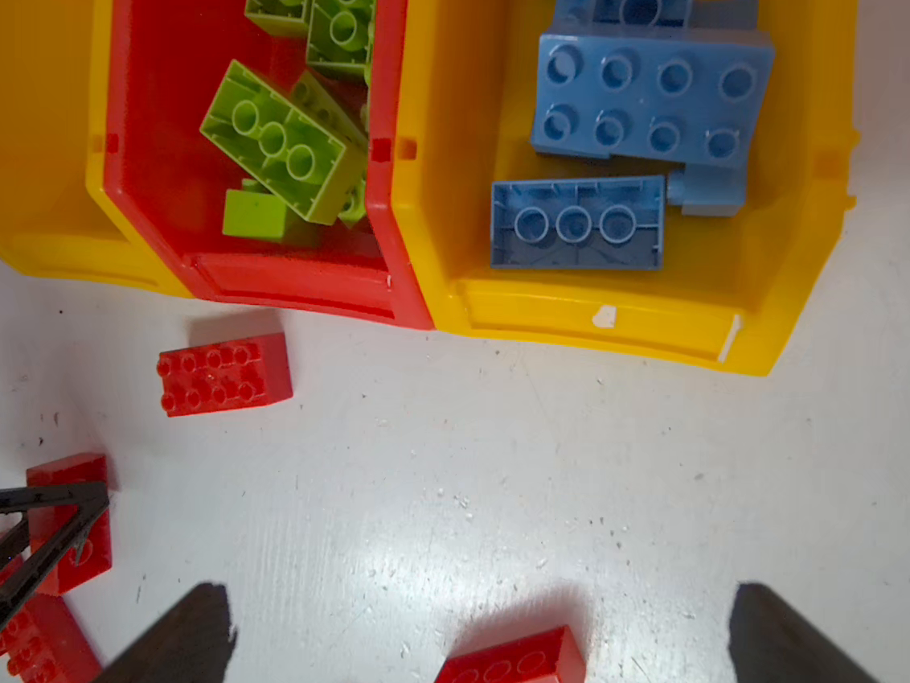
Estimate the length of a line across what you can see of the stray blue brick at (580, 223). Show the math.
Real size: about 6.5 cm
Opposite edges: (491, 223), (664, 223)
Size in the image = 664 - 491 = 173 px
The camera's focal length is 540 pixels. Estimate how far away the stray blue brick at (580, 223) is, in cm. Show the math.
Depth = focal length * real size / size in the image = 540 * 6.5 / 173 = 20.3 cm
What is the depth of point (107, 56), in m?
0.204
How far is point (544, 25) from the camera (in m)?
0.228
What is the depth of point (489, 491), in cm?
24.5
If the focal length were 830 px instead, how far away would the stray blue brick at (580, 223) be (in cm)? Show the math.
Depth = focal length * real size / size in the image = 830 * 6.5 / 173 = 31.2 cm
